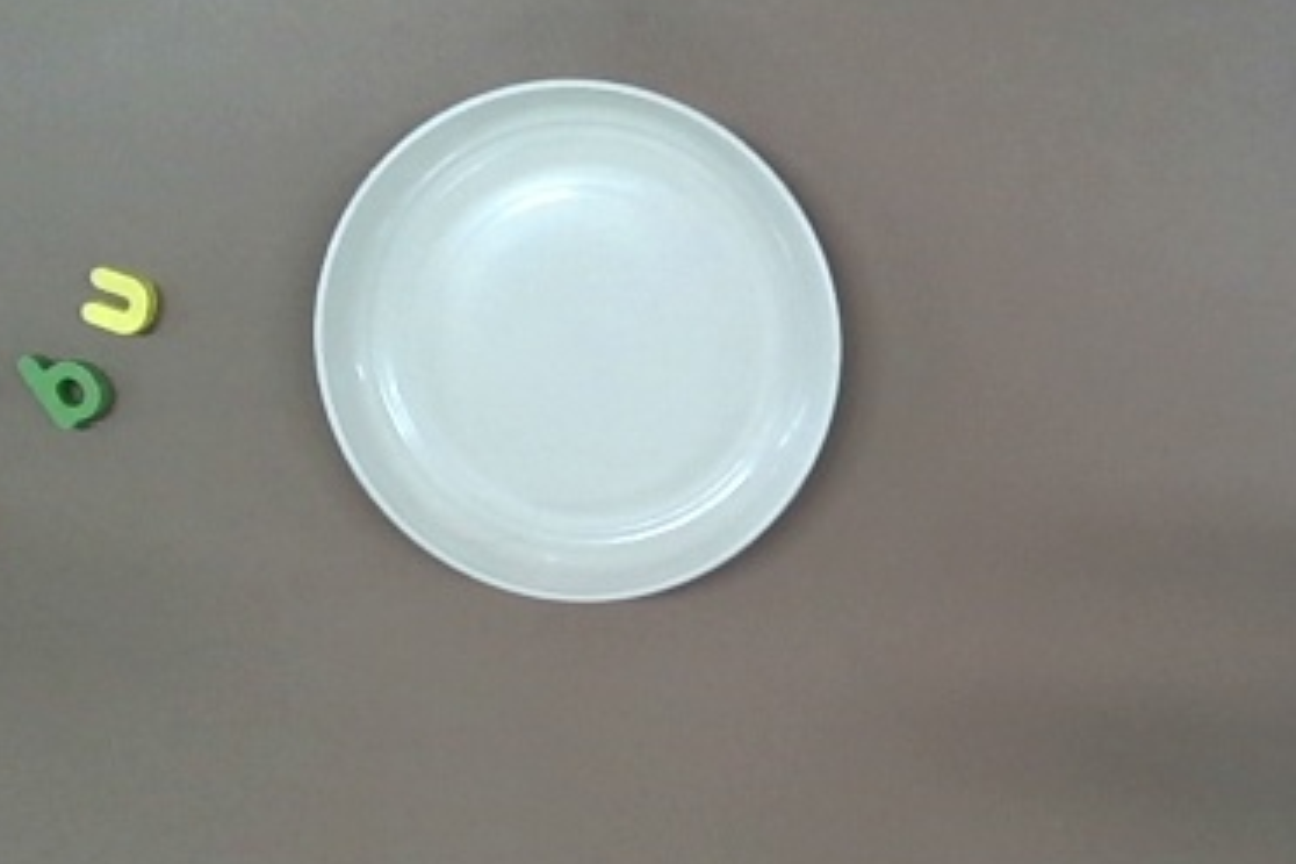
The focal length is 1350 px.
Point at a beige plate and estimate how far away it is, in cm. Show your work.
Position in the image: (583, 336)
Endpoints: (315, 341), (844, 341)
Size in the image = 844 - 315 = 529 px
Actual size ≈ 20.0 cm
Distance from the camera = focal length × actual size / size in the image = 1350 × 20.0 / 529 = 51.0 cm
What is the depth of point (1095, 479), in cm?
54.9
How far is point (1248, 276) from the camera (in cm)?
53.5
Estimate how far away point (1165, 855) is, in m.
0.580
